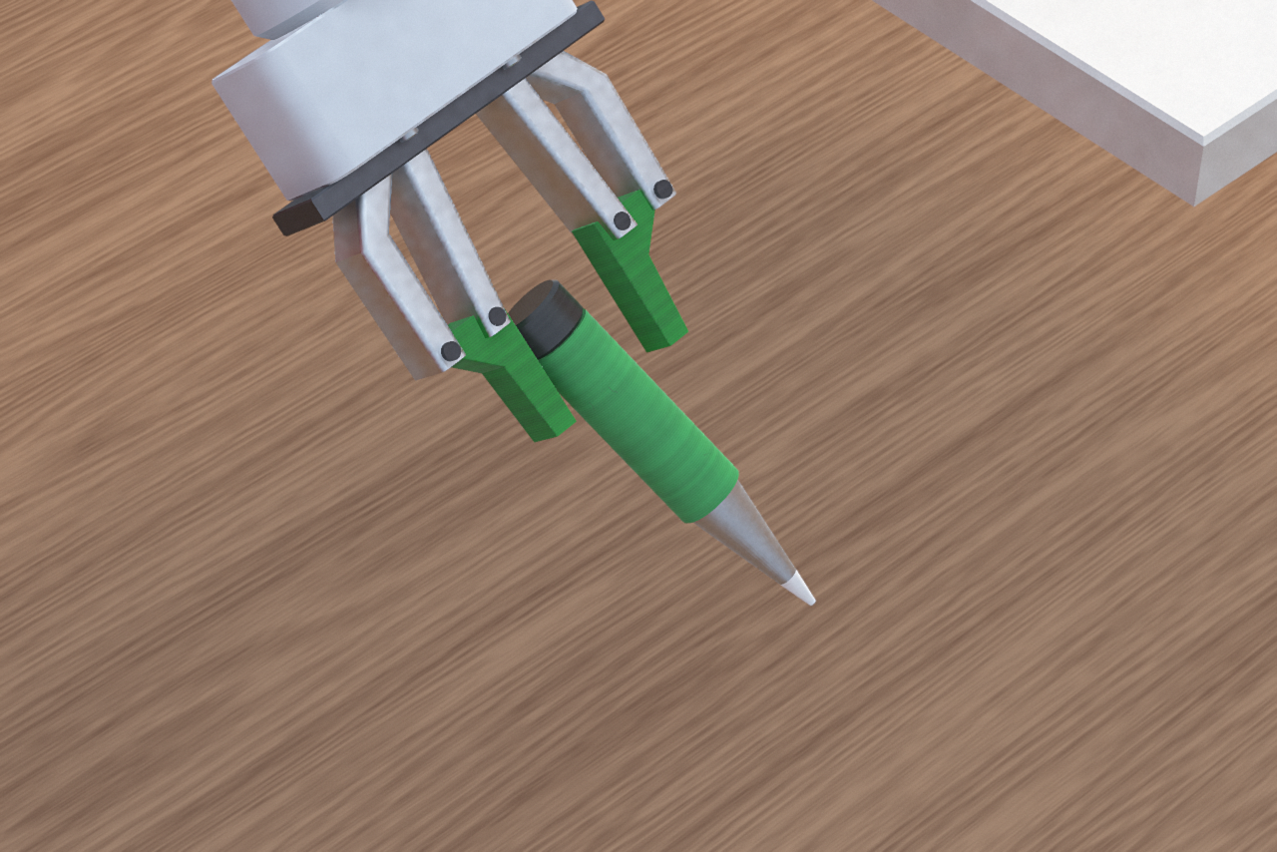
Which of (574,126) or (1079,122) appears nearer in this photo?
(574,126)

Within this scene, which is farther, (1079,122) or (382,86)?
(1079,122)

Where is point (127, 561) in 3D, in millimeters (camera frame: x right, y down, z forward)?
(-309, 82, 2020)

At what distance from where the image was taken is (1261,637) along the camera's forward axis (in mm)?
1980

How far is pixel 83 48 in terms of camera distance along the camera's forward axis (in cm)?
237.4

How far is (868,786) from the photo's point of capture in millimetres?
1897

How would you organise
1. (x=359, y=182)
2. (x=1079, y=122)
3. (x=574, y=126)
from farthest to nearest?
1. (x=1079, y=122)
2. (x=574, y=126)
3. (x=359, y=182)

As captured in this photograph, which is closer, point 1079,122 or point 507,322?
point 507,322

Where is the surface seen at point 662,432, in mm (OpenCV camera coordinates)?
(6, 2, 790)

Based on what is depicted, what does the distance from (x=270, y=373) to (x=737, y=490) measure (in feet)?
4.465

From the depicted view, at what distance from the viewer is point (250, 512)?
204.9 centimetres

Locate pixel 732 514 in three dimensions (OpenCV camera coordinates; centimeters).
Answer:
(2.3, 2.1, 80.1)

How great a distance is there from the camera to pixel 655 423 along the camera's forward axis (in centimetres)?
78.9

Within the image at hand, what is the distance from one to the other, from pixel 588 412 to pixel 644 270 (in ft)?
0.123

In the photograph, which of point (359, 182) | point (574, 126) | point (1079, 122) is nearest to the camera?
point (359, 182)

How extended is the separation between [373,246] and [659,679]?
3.983 ft

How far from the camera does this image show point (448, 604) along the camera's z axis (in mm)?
1996

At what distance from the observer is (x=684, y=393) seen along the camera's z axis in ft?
6.973

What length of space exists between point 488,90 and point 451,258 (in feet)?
0.135

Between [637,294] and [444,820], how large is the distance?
1.117 metres

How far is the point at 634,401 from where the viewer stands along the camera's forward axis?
0.787 metres

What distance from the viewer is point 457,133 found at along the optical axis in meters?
2.309
